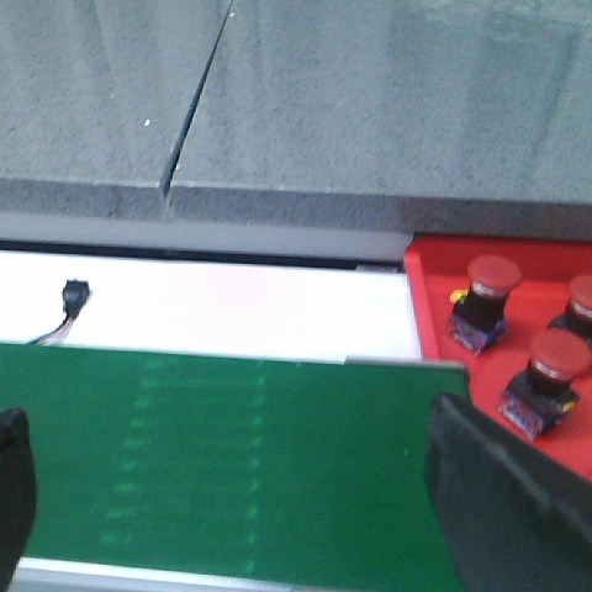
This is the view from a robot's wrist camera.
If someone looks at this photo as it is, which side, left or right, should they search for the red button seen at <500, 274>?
right

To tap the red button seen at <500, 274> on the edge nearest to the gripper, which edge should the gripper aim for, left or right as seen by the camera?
left

